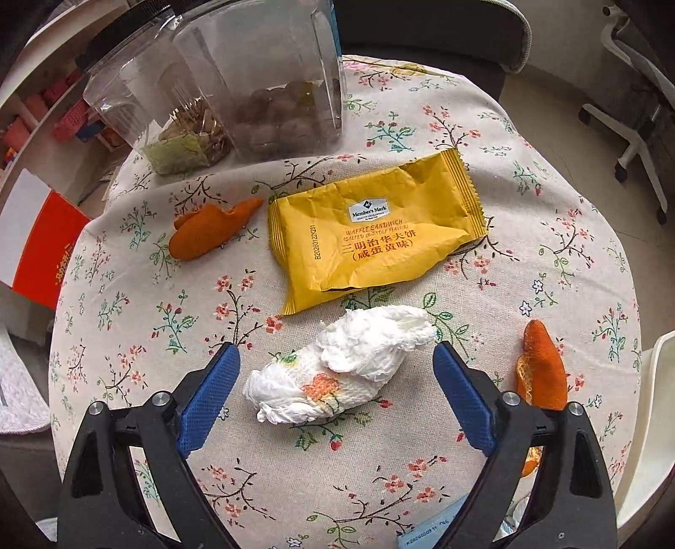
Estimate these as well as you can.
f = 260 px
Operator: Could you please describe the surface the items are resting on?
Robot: The items are resting on a table covered with a light cloth that has a floral pattern.
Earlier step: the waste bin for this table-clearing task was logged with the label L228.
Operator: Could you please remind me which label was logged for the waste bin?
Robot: The waste bin was logged with the label L228.
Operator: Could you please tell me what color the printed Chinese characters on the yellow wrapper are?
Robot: The Chinese characters on the yellow wrapper are printed in red.
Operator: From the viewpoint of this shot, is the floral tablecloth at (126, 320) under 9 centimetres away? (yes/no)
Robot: no
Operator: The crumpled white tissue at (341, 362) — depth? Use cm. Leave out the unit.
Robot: 10.1
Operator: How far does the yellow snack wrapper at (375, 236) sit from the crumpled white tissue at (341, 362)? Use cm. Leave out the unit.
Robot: 7.4
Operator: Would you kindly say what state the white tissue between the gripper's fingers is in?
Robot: Crumpled and stained
